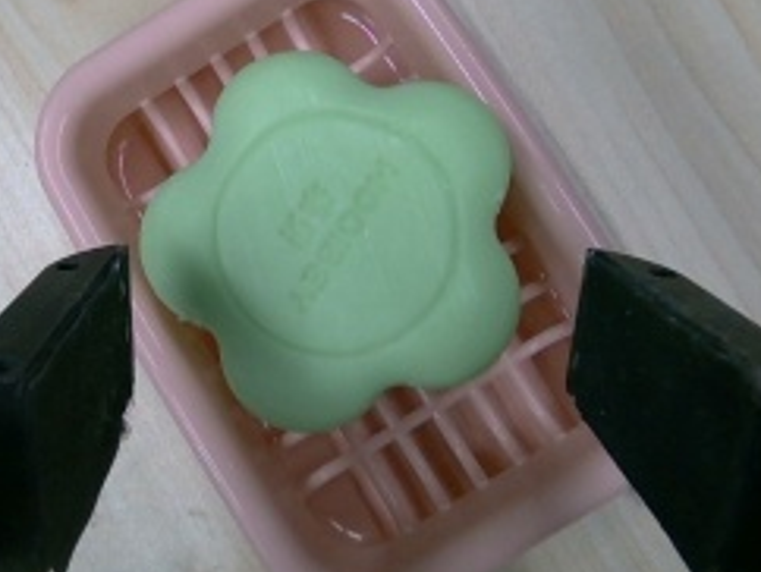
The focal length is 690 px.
More than 3.3 cm wide: is that true of the green flower-shaped soap bar? Reply YES or NO.
YES
Let me know the depth of the pink soap dish. Measure in centimeters.
About 14.4 cm
How much distance separates the camera from the green flower-shaped soap bar? Measure in centimeters.
About 10.9 cm
